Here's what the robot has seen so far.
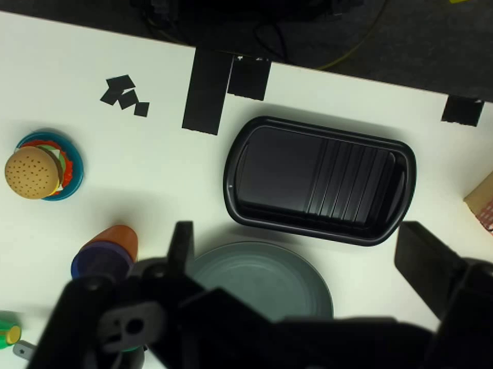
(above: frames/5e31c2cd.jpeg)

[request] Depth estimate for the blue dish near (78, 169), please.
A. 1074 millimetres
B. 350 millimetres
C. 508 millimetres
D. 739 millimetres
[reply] C. 508 millimetres
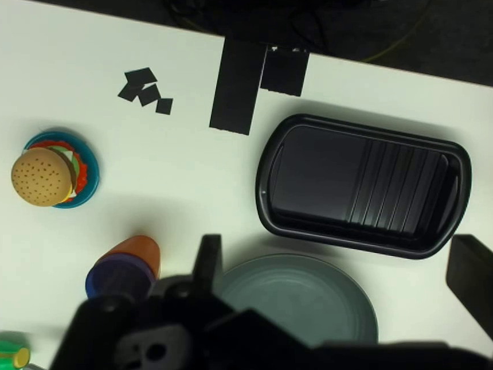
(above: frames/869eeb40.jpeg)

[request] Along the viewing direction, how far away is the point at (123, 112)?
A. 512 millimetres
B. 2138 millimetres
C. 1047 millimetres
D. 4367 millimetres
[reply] A. 512 millimetres
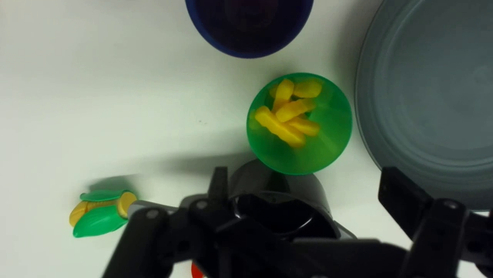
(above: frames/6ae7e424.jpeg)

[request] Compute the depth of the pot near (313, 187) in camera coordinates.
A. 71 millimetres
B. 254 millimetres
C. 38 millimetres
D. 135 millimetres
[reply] B. 254 millimetres
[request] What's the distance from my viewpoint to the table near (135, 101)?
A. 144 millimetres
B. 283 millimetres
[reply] B. 283 millimetres
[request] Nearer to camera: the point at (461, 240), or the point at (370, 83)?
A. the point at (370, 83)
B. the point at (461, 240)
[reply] B. the point at (461, 240)
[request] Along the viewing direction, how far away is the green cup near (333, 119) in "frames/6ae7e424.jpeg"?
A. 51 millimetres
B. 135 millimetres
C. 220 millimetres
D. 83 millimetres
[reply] C. 220 millimetres
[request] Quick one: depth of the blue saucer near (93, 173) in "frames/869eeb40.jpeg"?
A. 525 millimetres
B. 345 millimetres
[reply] A. 525 millimetres
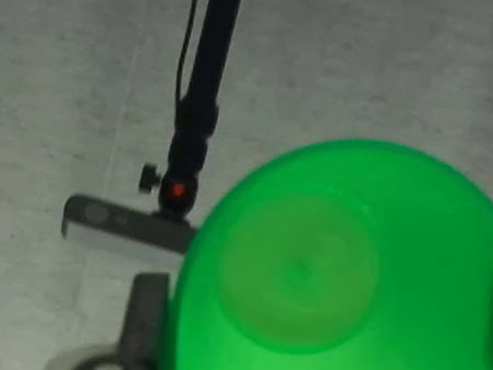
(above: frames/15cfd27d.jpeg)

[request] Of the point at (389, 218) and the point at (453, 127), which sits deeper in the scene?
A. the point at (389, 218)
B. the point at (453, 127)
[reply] B. the point at (453, 127)
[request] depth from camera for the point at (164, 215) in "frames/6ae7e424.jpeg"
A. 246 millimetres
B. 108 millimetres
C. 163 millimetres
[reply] B. 108 millimetres
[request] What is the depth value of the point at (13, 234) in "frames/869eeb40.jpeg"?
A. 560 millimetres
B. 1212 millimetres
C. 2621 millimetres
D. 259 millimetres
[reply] A. 560 millimetres
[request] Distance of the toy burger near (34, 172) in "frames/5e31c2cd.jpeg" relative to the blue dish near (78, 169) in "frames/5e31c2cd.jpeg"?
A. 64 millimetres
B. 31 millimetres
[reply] A. 64 millimetres
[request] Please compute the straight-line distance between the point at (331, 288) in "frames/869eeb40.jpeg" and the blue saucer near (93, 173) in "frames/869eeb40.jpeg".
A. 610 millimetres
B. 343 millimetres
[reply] B. 343 millimetres
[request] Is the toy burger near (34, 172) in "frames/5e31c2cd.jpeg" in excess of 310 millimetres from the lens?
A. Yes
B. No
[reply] A. Yes
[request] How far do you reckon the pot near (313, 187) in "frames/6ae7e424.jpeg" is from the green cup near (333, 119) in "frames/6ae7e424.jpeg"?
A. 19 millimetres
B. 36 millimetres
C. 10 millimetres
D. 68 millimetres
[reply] D. 68 millimetres
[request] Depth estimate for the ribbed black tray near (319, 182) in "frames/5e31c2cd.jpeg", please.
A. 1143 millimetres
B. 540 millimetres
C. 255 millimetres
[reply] B. 540 millimetres
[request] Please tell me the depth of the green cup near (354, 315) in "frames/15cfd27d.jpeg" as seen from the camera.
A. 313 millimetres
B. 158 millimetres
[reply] B. 158 millimetres
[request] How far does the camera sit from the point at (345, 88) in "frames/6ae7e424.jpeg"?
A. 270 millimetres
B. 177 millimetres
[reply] A. 270 millimetres
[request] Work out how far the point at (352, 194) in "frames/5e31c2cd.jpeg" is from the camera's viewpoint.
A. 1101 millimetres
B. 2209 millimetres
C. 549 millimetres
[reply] C. 549 millimetres
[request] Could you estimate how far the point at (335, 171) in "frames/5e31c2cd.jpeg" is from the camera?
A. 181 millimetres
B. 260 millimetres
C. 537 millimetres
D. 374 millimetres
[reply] C. 537 millimetres
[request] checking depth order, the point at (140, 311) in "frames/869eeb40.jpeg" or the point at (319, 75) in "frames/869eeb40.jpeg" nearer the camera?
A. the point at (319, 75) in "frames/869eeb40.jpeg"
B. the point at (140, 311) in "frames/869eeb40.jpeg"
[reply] B. the point at (140, 311) in "frames/869eeb40.jpeg"
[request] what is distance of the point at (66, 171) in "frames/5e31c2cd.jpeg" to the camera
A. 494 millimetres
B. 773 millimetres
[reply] A. 494 millimetres
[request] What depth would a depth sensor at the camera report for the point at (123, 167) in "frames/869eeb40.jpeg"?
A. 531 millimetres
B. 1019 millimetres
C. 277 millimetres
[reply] A. 531 millimetres
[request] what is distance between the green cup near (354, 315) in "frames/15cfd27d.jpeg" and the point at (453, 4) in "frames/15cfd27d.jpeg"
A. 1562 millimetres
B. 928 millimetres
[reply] B. 928 millimetres
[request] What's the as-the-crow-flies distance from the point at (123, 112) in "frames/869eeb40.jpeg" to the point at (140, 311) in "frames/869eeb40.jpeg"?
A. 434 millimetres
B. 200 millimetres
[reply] A. 434 millimetres
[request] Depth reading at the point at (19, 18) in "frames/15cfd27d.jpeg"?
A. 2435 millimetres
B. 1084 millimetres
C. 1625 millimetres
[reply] B. 1084 millimetres
